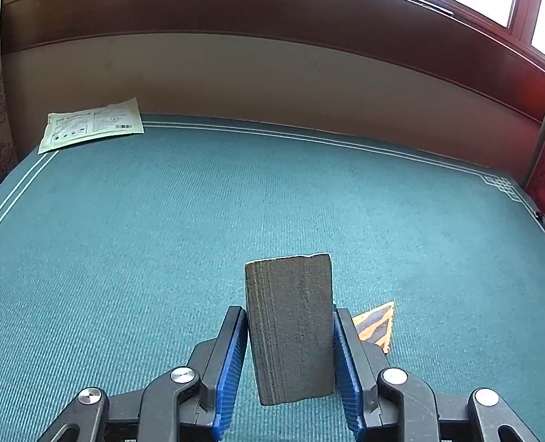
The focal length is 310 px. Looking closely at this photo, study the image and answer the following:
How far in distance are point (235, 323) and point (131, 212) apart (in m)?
0.194

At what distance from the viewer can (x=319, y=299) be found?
10.4 cm

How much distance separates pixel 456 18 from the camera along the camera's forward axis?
39.7 cm

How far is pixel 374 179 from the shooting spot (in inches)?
14.20

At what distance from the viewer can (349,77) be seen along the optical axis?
434 millimetres

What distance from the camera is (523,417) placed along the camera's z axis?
144 millimetres

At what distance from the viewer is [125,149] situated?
33.6 cm

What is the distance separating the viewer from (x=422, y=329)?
207 millimetres

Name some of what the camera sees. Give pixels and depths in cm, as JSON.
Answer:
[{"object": "dark grey block", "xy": [289, 330], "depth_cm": 10.3}]

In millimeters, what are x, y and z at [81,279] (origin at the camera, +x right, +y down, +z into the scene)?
(-140, 41, 198)

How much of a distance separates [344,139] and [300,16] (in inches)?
7.76

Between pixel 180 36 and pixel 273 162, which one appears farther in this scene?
pixel 180 36

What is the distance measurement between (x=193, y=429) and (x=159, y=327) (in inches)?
5.15

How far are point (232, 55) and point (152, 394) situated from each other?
45.1 centimetres

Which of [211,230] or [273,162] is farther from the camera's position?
[273,162]

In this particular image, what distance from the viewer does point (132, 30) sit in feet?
1.253

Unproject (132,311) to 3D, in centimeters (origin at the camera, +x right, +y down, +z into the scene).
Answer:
(-9.3, 5.9, 18.7)

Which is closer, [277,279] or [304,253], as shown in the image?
[277,279]
